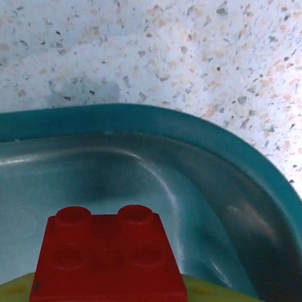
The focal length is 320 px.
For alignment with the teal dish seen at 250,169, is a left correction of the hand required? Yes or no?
no

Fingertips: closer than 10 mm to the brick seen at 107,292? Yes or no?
no

